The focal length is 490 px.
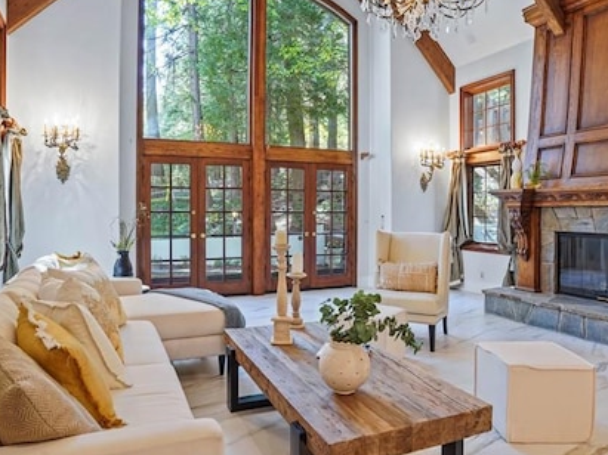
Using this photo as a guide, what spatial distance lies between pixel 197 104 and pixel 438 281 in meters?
4.09

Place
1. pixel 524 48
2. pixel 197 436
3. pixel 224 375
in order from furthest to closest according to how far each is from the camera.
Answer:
pixel 524 48 → pixel 224 375 → pixel 197 436

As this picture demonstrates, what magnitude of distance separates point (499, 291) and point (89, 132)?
5153 millimetres

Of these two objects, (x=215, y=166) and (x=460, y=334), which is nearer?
(x=460, y=334)

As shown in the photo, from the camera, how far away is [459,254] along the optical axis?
742 centimetres

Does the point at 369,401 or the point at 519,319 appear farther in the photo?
the point at 519,319

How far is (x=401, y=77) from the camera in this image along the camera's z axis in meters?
7.34

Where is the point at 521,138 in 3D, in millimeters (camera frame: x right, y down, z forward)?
(2863, -1189, 6450)

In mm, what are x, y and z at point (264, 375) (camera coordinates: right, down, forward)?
(-200, 734, 2457)

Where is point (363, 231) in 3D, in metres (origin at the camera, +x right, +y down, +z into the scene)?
(0.93, 0.05, 7.77)

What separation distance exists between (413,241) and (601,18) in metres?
3.18

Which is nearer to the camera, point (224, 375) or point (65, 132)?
point (224, 375)

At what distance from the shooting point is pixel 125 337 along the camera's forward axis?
9.98 feet

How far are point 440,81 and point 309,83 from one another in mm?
2098

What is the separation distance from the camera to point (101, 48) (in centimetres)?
561

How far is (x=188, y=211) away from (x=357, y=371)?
4858 millimetres

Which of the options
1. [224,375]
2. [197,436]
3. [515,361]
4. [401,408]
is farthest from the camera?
[224,375]

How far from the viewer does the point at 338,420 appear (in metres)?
1.96

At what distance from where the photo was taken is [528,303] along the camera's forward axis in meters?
5.39

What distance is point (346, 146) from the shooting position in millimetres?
7665

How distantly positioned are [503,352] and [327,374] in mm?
1254

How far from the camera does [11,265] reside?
4.60 metres

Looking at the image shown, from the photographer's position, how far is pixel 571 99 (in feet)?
17.9
